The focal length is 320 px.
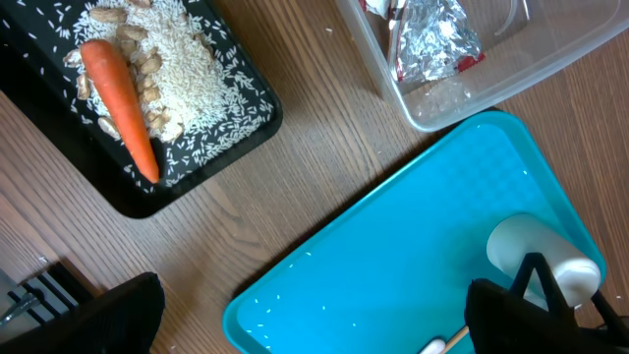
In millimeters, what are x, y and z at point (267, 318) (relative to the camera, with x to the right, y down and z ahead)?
(-60, 174, 395)

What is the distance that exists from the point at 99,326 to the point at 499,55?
374 mm

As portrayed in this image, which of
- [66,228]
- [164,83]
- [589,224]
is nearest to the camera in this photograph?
[164,83]

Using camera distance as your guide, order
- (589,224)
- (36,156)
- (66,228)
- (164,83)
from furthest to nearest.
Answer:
(589,224), (66,228), (36,156), (164,83)

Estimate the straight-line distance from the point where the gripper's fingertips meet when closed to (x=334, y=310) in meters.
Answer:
0.331

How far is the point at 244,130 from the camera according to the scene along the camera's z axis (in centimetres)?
32.2

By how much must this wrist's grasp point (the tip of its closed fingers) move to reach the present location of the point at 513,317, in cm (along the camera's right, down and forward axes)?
(4.7, -0.1, -2.1)

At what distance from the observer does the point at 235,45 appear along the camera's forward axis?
0.295 metres

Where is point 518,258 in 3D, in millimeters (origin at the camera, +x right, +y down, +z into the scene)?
(221, 88, 345)

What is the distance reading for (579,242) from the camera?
1.271 feet

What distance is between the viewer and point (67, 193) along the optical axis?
0.332 m

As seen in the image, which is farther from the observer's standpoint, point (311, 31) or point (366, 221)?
point (366, 221)

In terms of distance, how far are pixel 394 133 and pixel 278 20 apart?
0.525 ft

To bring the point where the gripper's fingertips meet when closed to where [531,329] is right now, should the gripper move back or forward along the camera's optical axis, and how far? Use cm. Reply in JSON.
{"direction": "back", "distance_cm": 2.7}

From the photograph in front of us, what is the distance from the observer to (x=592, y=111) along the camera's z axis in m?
0.347

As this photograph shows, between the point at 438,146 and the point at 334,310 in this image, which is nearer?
the point at 438,146

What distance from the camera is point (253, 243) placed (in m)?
0.366

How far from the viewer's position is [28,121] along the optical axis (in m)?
0.306

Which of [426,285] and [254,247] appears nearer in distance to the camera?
[254,247]

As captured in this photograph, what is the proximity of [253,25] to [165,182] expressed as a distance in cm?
18.2

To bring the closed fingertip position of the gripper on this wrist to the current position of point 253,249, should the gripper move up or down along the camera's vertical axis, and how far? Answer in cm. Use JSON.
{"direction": "down", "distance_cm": 4.9}

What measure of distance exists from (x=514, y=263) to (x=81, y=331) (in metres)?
0.397

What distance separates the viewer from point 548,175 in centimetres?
35.0

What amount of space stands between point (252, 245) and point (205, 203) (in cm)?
7.1

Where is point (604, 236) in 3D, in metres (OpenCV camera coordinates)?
(0.364, 0.074, 0.398)

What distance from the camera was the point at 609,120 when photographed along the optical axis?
351 millimetres

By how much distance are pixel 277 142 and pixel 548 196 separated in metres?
0.318
